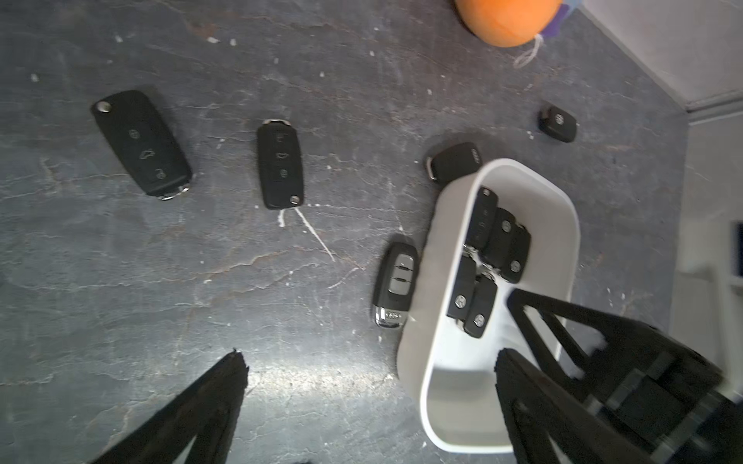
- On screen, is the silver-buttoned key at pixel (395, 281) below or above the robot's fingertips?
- above
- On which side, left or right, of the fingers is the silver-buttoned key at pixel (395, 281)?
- right
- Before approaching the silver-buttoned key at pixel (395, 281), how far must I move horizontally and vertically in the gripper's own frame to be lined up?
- right by 2.4 cm, down by 7.4 cm
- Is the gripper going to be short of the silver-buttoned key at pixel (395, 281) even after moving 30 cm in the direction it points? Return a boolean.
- false
